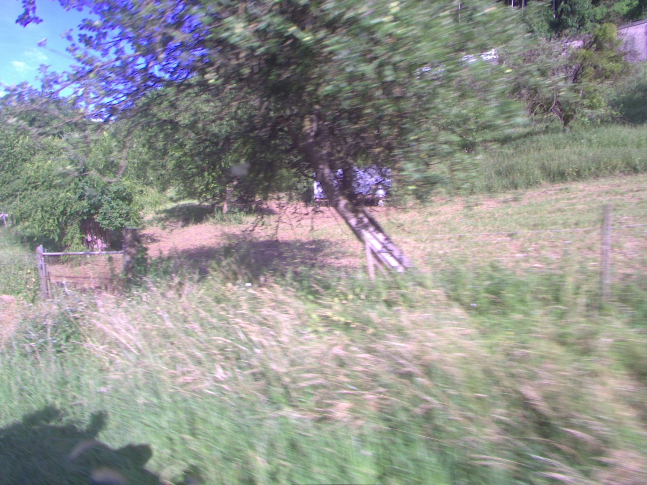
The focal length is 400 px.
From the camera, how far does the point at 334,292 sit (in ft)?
19.9

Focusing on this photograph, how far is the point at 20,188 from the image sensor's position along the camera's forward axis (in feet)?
51.5

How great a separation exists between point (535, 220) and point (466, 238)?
2688 millimetres

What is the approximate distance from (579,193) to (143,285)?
58.9 ft

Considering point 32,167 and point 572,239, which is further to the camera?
point 32,167

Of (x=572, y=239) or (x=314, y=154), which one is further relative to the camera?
(x=572, y=239)

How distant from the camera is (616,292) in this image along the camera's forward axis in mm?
4238

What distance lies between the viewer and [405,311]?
16.7ft

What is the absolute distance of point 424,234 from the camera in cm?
1461

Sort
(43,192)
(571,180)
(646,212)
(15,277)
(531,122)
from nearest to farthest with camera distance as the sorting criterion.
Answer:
(531,122)
(15,277)
(646,212)
(43,192)
(571,180)

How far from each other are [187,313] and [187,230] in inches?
680

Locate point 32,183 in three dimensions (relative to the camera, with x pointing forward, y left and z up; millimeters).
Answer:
(15628, 11152, 2168)

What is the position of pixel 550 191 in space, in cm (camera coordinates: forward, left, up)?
(1937, -1129, 242)

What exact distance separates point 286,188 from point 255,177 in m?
0.52

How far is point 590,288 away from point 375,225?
10.3 ft

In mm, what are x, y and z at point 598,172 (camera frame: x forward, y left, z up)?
(20200, -14266, 3497)

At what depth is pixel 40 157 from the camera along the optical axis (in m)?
16.3

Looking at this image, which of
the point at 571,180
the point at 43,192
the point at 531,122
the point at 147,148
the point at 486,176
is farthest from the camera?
the point at 571,180

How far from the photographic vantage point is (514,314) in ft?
14.7

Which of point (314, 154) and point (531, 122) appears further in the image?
point (314, 154)

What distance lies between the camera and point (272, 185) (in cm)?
615

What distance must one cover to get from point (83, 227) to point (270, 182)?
14.7 meters

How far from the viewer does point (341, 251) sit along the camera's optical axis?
13.5m
